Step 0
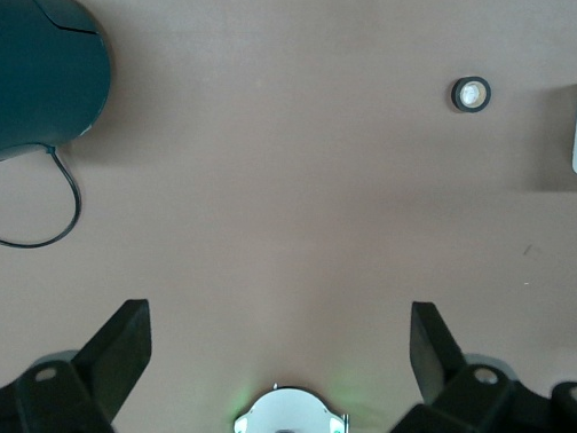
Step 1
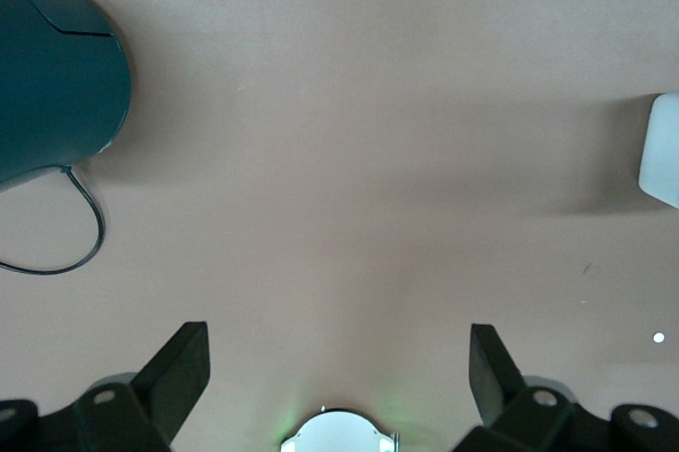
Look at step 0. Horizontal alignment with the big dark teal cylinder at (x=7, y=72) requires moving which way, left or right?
left
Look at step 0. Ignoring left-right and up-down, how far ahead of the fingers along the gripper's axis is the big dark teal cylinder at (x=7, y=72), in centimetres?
around 28.1 cm
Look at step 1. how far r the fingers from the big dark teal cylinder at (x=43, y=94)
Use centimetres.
around 40.6 cm
